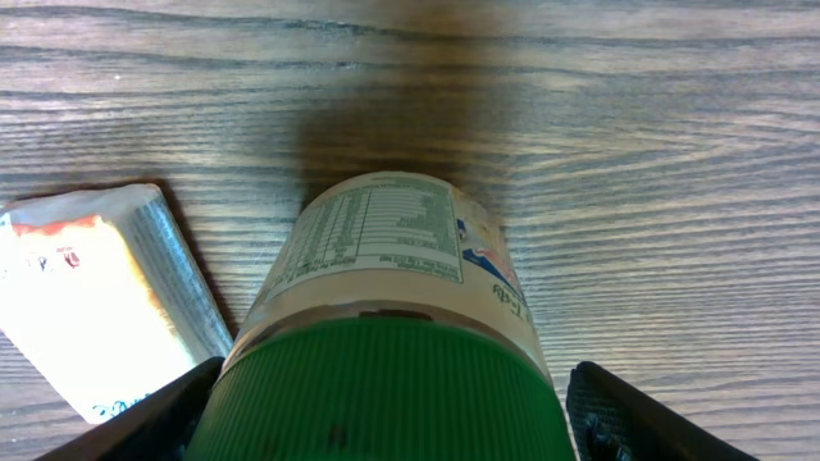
Does the lid at (383, 397) fail to be farther from the lens than the pale printed label at (383, 243)?
yes
Stretching a string straight from the camera to each, which of the lid at (383, 397) or the pale printed label at (383, 243) needs less string?
the lid
